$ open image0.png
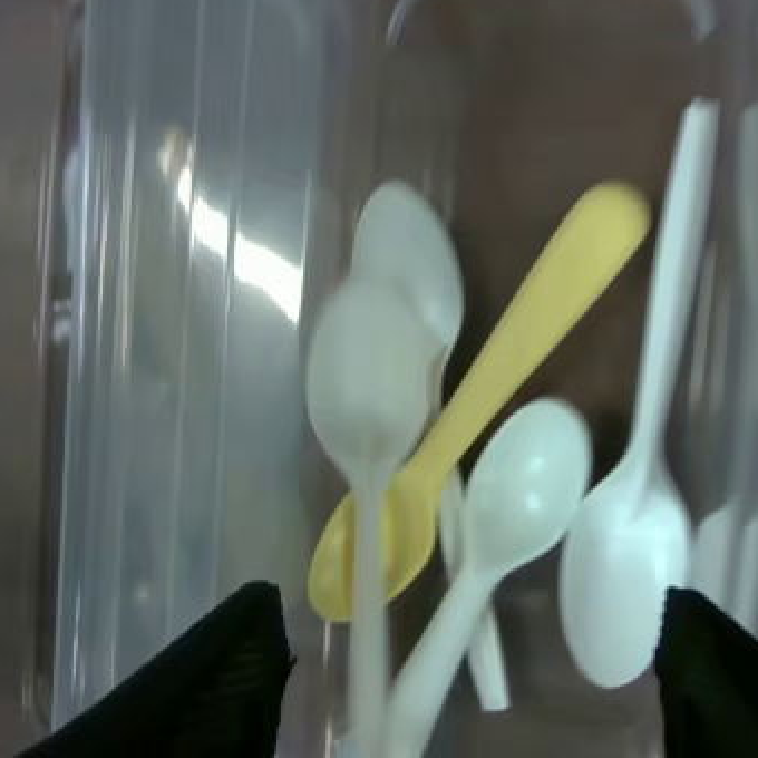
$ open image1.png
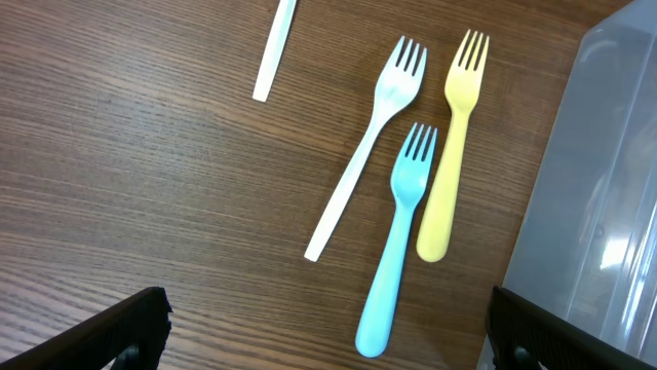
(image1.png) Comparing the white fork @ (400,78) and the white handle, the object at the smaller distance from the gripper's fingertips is the white handle.
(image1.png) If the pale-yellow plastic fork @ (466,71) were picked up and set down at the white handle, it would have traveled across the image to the left.
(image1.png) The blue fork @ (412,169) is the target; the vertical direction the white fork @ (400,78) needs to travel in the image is down.
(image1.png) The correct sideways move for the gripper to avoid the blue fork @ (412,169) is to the left.
